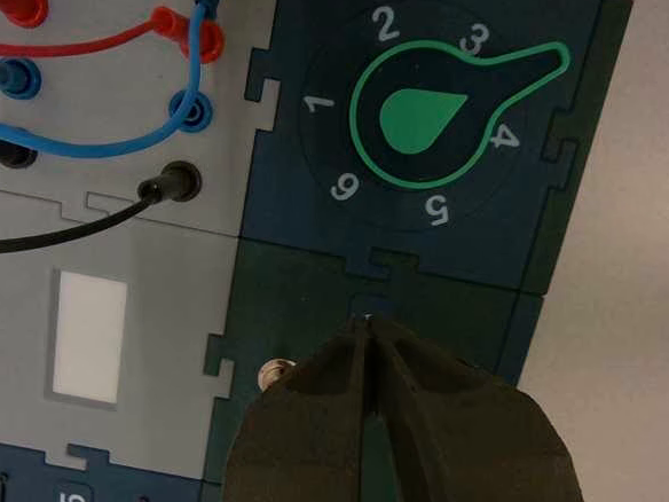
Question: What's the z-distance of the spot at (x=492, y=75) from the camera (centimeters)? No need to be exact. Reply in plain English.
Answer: In this image, the depth of the spot at (x=492, y=75) is roughly 14 centimeters.

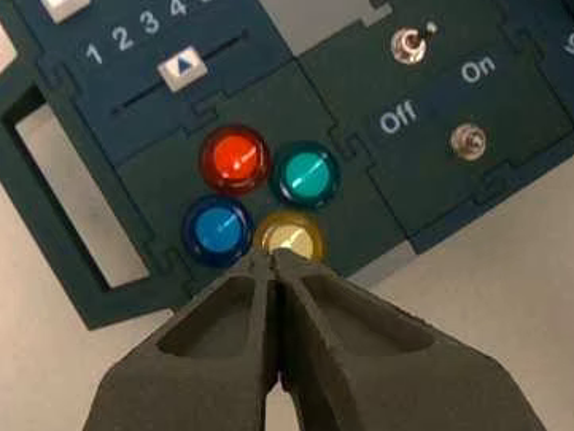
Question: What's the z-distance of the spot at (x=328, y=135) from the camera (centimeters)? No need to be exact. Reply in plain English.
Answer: In this image, the depth of the spot at (x=328, y=135) is roughly 32 centimeters.

